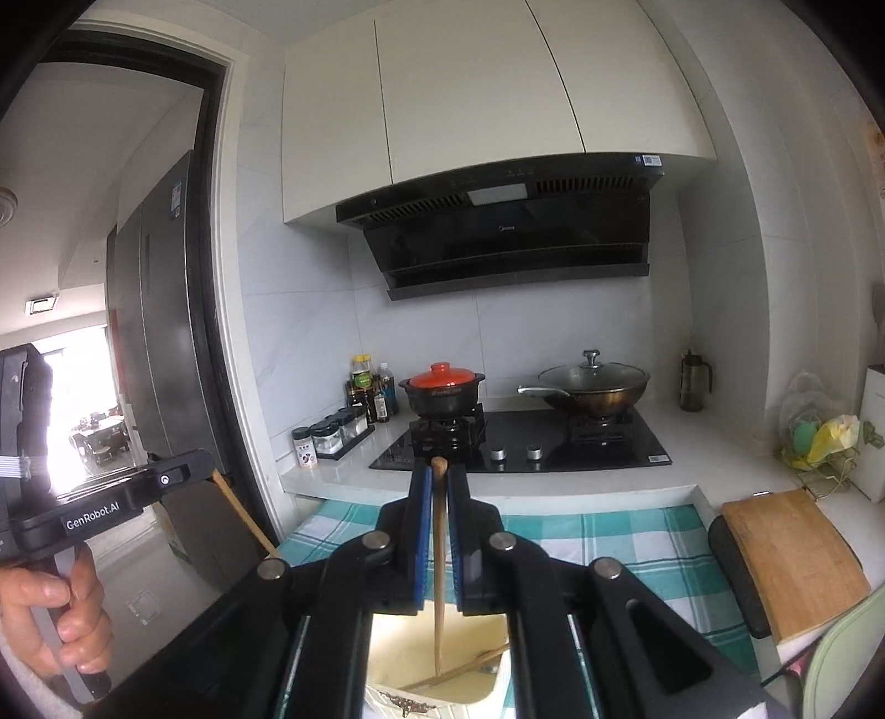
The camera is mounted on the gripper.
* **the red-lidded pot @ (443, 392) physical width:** 214 mm.
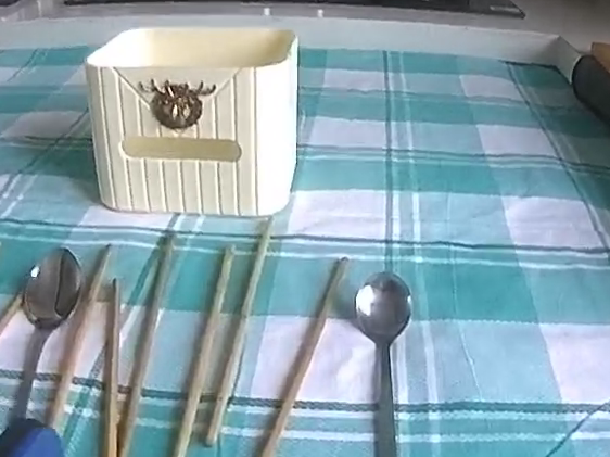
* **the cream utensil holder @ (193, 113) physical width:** 163 mm.
